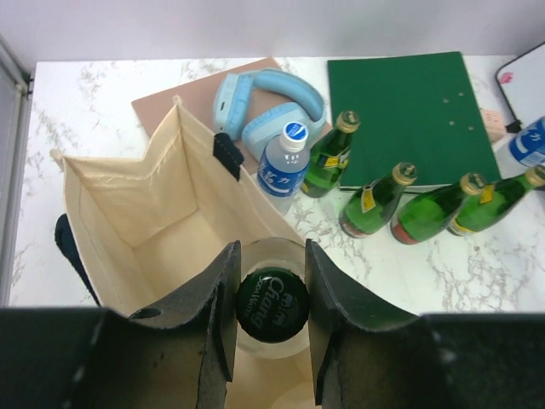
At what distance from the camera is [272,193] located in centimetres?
47.1

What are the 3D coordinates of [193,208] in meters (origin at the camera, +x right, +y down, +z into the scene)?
(-0.130, 0.004, 0.520)

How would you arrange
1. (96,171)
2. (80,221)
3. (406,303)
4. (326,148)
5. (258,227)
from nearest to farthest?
(80,221) → (96,171) → (258,227) → (326,148) → (406,303)

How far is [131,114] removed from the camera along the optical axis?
1.980 feet

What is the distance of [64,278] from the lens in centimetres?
47.4

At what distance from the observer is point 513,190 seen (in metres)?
0.482

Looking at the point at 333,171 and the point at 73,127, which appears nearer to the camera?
the point at 333,171

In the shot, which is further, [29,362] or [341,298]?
[341,298]

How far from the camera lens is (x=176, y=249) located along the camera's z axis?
0.511 meters

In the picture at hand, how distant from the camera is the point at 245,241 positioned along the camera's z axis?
419 mm

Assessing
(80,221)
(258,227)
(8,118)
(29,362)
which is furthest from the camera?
(8,118)

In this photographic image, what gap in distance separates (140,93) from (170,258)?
331mm

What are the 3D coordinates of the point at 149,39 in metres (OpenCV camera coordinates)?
(-0.241, -0.312, 0.623)

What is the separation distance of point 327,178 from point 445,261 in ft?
0.867

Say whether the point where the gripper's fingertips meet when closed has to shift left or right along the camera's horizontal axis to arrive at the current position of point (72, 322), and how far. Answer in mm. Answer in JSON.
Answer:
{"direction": "left", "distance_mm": 19}

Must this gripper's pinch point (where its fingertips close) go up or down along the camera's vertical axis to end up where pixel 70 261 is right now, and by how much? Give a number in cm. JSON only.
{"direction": "down", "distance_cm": 2.4}

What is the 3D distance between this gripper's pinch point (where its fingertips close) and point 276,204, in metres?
0.356

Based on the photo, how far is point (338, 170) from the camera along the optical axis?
511 mm

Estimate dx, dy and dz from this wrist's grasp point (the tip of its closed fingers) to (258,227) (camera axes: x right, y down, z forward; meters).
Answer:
(-0.018, 0.004, 0.195)

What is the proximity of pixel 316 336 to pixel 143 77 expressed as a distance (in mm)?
678

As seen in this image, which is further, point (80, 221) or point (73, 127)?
point (73, 127)

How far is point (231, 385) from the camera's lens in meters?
0.091

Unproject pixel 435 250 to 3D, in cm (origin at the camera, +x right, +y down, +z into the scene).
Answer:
(28.0, 7.9, 58.7)

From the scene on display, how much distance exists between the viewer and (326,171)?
510 millimetres

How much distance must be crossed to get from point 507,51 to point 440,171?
1.660 ft

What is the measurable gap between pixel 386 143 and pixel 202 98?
35.9cm

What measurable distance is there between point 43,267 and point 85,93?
1.064ft
